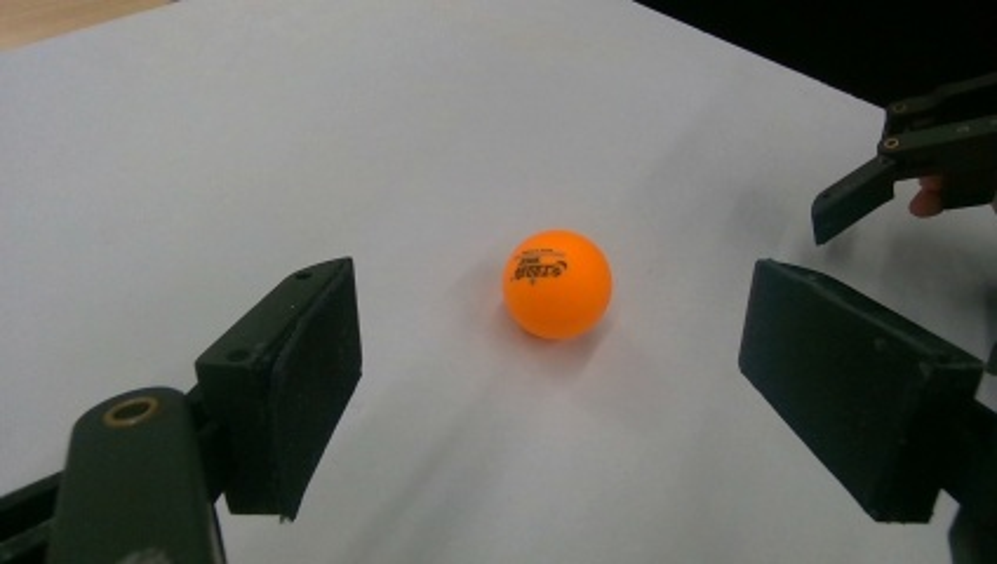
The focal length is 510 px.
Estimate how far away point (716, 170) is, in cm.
29.0
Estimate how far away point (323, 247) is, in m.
0.21
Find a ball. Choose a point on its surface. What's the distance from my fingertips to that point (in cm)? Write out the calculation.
Where the fingertips would meet: at (544, 291), depth ≈ 11.2 cm
Ball: at (560, 285), depth ≈ 17.1 cm
Ahead = object depth - fingertip depth = 17.1 - 11.2 = 5.9 cm
Right of the fingertips ≈ 1.1 cm
Down from the fingertips ≈ -0.1 cm
Total distance = √(ahead² + right² + down²) = √(5.9² + 1.1² + (-0.1)²) = 6.0 cm
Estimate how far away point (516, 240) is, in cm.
22.8
